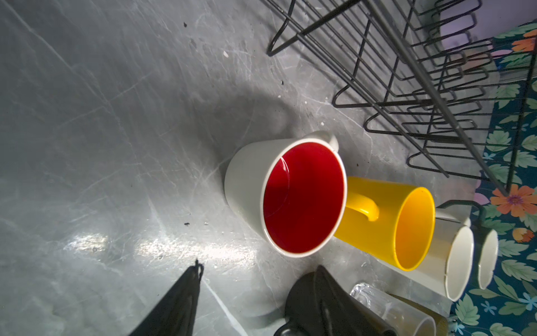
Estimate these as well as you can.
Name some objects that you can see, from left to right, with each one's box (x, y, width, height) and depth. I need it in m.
- white mug: [224, 131, 123, 127], 0.215 m
- yellow mug: [335, 177, 100, 94], 0.169 m
- white mug: [381, 217, 93, 85], 0.201 m

